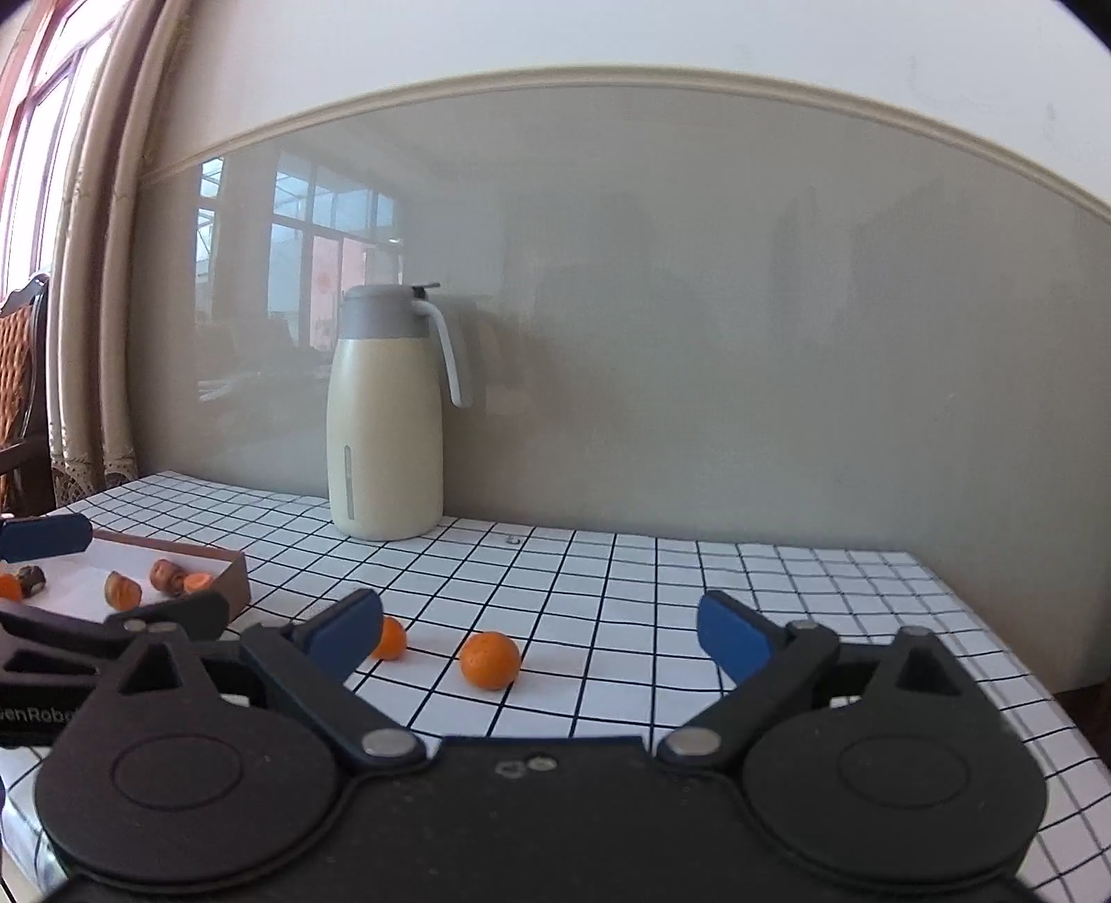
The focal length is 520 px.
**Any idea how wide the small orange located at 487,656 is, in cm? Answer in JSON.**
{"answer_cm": 4.0}

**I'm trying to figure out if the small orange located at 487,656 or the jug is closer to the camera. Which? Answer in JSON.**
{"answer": "small orange"}

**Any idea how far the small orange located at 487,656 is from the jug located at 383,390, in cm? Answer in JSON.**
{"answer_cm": 31.1}

